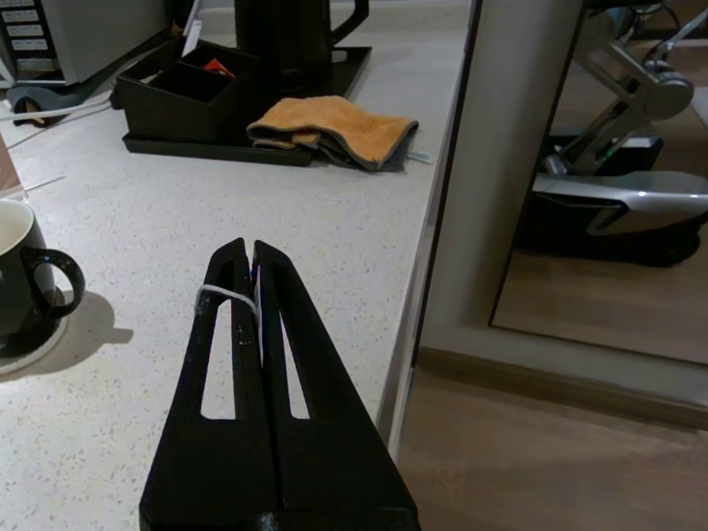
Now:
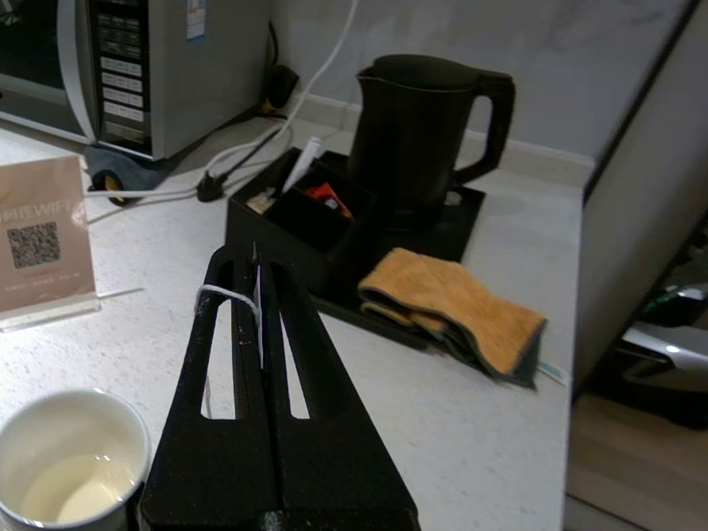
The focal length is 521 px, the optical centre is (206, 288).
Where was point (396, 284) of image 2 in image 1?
[279, 120]
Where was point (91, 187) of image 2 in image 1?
[15, 118]
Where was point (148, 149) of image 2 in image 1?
[60, 74]
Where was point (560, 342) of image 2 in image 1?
[432, 137]
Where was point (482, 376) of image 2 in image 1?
[359, 172]
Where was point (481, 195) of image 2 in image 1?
[366, 49]
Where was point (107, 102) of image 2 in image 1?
[14, 40]
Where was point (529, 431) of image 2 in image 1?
[397, 198]
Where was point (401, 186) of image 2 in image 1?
[281, 47]
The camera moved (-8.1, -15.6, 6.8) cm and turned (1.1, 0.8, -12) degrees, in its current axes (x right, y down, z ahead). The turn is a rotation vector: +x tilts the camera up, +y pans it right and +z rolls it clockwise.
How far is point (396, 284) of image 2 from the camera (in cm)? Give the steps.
Same point in image 1: (279, 120)
Lens distortion: small
Without the rotation = (279, 120) rotated by (-1.1, -0.8, 12) degrees = (303, 149)
Disparity in y = 149 - 284 = -135 px
Pixels from centre = 149 - 288 = -139 px
Depth = (focal length * move down - pixels from centre * move ahead) / disparity = (521 * (-15.6) - (-139) * 6.8) / (-135) = (-8127.6 - (-945.2)) / (-135) = -7182.4 / (-135) = 53.2 cm
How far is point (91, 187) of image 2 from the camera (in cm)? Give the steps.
Same point in image 1: (15, 118)
Lens distortion: small
Without the rotation = (15, 118) rotated by (-1.1, -0.8, 12) degrees = (47, 92)
Disparity in y = 92 - 187 = -95 px
Pixels from centre = 92 - 288 = -196 px
Depth = (focal length * move down - pixels from centre * move ahead) / disparity = (521 * (-15.6) - (-196) * 6.8) / (-95) = (-8127.6 - (-1332.8)) / (-95) = -6794.8 / (-95) = 71.5 cm
